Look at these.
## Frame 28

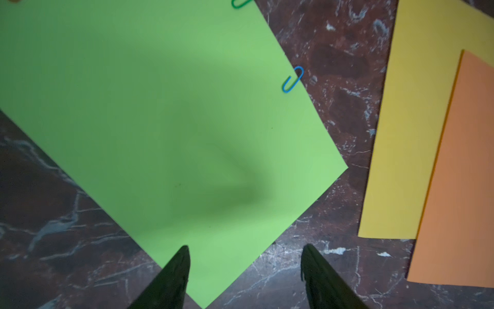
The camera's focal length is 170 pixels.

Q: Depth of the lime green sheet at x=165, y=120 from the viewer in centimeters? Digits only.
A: 10.8
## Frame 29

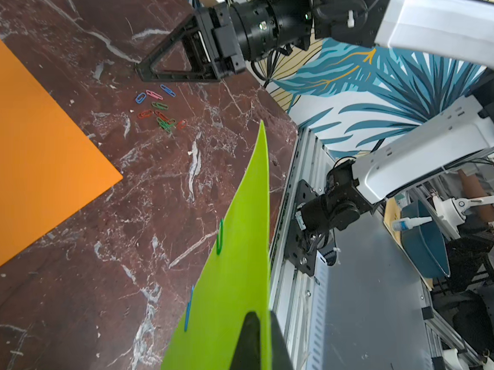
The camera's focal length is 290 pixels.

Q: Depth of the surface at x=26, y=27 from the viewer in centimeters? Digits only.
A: 35.4
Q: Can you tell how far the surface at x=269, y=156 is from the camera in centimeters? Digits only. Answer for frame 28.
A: 12.6
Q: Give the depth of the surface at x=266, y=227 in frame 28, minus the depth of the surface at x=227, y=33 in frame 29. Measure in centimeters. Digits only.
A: -15.0
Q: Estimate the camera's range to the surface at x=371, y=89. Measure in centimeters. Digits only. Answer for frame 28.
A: 14.2
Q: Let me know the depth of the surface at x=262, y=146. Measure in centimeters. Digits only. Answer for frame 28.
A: 12.4
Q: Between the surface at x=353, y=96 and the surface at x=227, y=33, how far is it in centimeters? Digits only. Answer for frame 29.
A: 53.3
